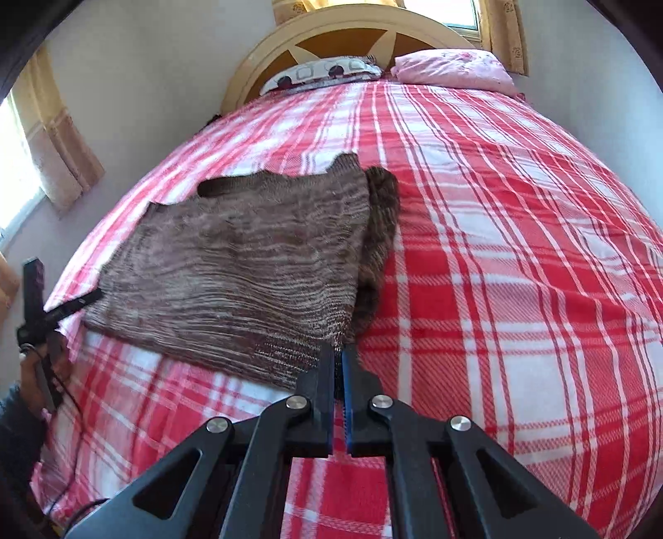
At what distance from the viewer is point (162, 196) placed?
46.4cm

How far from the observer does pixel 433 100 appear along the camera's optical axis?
0.567m

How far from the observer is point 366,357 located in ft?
0.485

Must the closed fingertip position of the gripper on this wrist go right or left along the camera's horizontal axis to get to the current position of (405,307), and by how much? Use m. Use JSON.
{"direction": "right", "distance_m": 0.047}

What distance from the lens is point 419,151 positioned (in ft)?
1.086

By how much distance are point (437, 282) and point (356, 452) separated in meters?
0.140

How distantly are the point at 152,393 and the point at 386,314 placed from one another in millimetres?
205

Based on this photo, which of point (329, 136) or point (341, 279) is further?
point (329, 136)

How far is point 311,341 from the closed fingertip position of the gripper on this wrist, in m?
0.030

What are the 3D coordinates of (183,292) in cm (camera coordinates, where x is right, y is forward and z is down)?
(-14.7, 21.6, 0.7)

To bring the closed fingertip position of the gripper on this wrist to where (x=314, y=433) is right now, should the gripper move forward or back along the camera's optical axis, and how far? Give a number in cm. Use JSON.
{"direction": "back", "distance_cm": 6.3}

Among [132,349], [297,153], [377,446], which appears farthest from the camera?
[297,153]

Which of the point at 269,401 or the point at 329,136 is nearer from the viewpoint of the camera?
the point at 269,401

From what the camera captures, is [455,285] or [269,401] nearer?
[269,401]

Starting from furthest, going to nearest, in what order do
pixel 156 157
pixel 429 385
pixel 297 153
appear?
pixel 156 157, pixel 297 153, pixel 429 385

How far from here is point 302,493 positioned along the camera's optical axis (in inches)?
3.91

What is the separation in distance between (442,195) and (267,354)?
24.0 cm

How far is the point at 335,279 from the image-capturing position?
17.4 cm

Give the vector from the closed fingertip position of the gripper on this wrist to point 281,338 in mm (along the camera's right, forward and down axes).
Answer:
(-36, 35, -1)

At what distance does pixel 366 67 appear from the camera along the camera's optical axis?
0.906m

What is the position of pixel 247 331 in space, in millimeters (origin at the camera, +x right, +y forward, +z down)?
(-63, 173, 33)

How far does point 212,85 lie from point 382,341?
2.148 meters

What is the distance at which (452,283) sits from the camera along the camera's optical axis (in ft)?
0.558

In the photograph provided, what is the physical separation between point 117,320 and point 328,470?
0.970 ft

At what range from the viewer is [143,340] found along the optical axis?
201mm

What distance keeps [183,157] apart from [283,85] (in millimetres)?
723

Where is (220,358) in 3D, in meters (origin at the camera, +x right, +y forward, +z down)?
(-0.084, 0.169, 0.054)
